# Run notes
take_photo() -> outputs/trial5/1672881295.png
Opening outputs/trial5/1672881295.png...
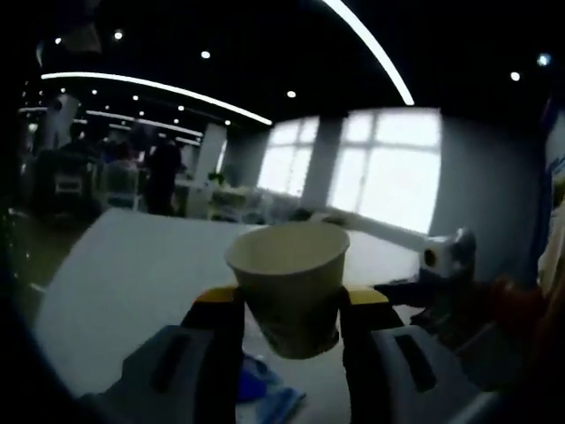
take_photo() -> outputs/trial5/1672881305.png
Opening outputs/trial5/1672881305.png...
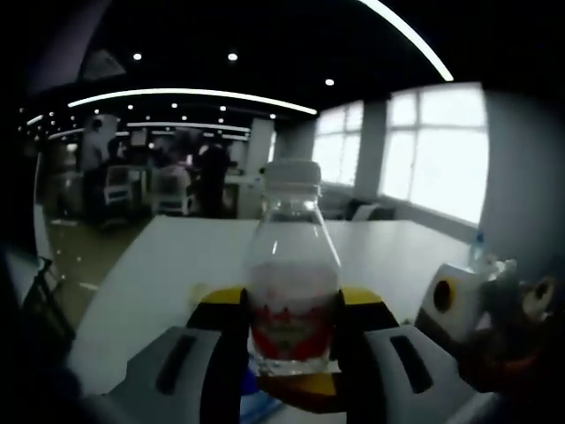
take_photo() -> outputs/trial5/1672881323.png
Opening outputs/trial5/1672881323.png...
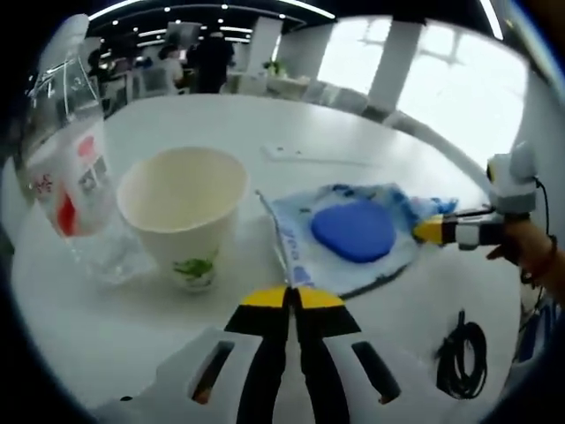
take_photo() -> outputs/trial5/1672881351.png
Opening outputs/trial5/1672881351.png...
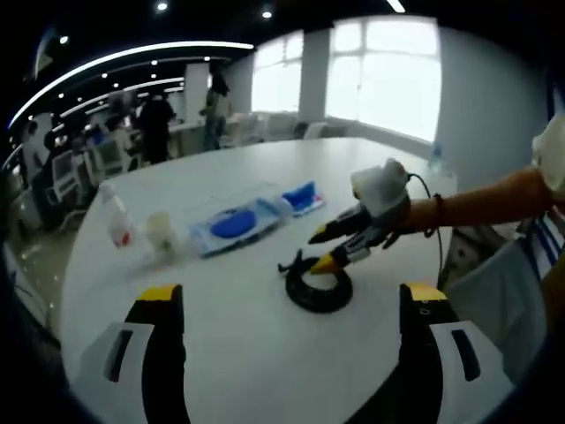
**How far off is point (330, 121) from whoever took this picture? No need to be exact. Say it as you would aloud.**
nine feet

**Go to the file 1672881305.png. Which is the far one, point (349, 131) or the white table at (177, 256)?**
point (349, 131)

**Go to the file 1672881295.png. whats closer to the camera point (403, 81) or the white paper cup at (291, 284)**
the white paper cup at (291, 284)

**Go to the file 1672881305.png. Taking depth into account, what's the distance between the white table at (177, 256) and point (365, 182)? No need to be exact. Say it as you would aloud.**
ten feet

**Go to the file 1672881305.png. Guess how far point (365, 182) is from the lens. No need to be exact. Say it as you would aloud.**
ten feet

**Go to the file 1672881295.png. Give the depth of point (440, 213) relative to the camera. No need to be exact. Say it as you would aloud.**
six feet

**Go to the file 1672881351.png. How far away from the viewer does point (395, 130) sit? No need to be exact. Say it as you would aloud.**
six feet

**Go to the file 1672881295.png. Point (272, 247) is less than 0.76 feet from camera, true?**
yes

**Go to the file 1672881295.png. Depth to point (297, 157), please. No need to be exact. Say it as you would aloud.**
thirteen feet

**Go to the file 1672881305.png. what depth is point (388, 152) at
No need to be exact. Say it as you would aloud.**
nine feet

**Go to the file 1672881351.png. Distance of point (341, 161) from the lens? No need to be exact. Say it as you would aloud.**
three feet

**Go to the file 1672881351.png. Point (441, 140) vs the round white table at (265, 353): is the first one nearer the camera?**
no

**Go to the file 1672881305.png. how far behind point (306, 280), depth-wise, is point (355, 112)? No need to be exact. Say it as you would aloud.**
ten feet

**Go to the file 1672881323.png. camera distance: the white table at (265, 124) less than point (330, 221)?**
no

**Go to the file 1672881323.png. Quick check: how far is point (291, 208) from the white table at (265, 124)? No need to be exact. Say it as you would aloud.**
one foot

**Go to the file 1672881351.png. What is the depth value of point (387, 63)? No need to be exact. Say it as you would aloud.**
five feet

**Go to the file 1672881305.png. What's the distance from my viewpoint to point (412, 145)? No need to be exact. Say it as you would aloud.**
seven feet

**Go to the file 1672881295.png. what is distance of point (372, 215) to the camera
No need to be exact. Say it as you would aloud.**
eight feet

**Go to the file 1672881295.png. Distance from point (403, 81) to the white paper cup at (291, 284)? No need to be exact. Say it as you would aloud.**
eight feet

